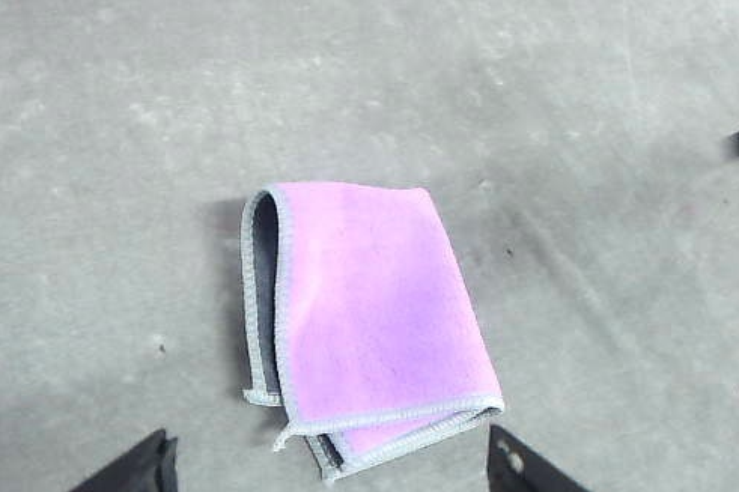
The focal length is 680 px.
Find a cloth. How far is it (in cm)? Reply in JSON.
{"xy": [358, 321], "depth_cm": 35.1}
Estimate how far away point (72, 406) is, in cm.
30.7
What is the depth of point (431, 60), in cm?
47.6
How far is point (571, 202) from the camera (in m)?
0.456
